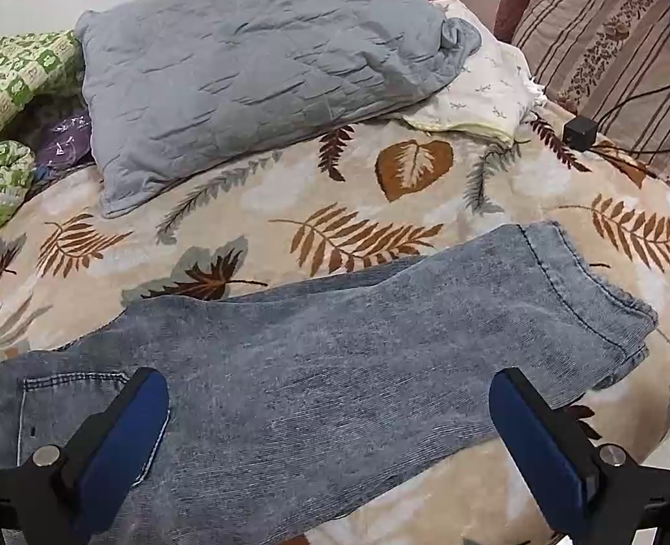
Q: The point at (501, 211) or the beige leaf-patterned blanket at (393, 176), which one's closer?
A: The point at (501, 211) is closer to the camera.
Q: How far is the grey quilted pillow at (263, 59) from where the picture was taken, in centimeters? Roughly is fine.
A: 52 cm or so.
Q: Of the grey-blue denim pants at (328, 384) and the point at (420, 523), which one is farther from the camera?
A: My answer is the grey-blue denim pants at (328, 384).
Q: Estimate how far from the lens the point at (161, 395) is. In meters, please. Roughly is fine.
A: Depth: 0.11 m.
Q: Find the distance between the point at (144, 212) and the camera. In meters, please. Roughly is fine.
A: Roughly 0.51 m.
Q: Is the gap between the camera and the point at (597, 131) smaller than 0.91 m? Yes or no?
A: yes
